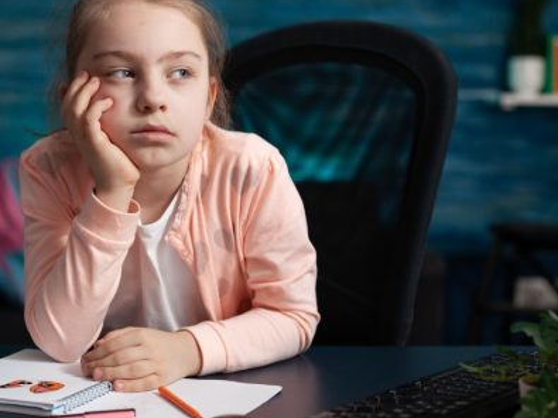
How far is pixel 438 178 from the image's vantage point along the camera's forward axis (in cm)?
161

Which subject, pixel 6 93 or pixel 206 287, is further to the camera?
pixel 6 93

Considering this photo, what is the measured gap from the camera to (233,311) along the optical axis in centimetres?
150

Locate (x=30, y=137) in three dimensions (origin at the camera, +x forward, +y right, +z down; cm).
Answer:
(423, -87, -25)

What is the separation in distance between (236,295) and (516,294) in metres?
2.97

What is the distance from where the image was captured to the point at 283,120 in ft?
5.86

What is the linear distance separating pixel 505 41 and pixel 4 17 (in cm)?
175

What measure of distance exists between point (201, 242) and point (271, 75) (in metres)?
0.40

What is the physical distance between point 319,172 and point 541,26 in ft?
9.17

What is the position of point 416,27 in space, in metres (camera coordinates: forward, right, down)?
(4.33, 0.48, -0.64)

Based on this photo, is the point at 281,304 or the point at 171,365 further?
the point at 281,304

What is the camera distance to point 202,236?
146 cm

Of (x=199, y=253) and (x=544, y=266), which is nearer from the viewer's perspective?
(x=199, y=253)

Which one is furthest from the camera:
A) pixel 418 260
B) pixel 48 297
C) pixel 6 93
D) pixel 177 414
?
pixel 6 93

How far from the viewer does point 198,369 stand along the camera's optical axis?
1222 millimetres

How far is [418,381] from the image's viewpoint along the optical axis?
3.63 feet

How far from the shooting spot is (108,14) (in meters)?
1.37

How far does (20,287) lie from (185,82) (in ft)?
7.24

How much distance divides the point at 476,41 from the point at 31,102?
1575mm

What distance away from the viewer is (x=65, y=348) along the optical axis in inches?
49.7

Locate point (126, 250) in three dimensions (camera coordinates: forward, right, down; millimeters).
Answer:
(1337, -168, 46)

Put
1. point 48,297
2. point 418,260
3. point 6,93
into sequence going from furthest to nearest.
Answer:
point 6,93 → point 418,260 → point 48,297

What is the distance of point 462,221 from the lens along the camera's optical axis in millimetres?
4402
